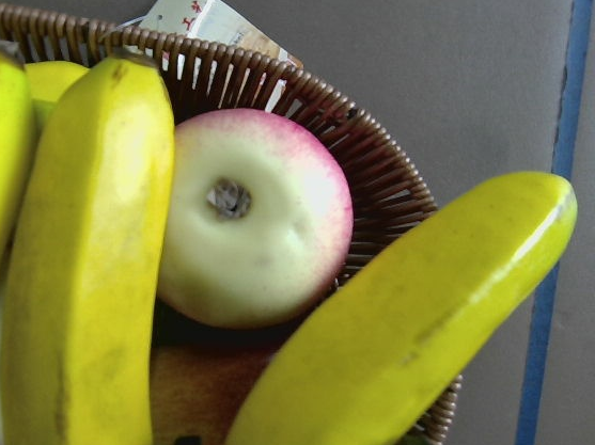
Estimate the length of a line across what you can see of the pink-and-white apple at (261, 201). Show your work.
Real size ≈ 7.1 cm
Edge pixels: (247, 327), (271, 113)
Size in pixels = √((271 − 247)² + (327 − 113)²) = 215 px
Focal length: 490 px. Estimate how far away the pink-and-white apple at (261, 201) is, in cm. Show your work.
Depth = focal length × real size / size in pixels = 490 × 7.1 / 215 = 16.2 cm
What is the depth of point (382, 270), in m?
0.126
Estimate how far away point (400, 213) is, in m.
0.201
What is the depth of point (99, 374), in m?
0.121
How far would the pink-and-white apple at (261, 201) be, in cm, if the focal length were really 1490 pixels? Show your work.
Depth = focal length × real size / size in pixels = 1490 × 7.1 / 215 = 49.2 cm
